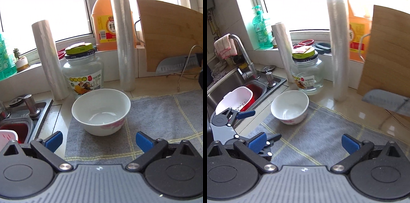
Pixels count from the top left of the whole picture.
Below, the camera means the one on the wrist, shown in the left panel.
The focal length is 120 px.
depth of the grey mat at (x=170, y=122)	21.4 centimeters
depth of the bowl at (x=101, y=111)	25.7 centimeters
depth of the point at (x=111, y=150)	18.9 centimeters
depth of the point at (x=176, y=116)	22.4 centimeters
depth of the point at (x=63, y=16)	39.0 centimeters
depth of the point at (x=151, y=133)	20.3 centimeters
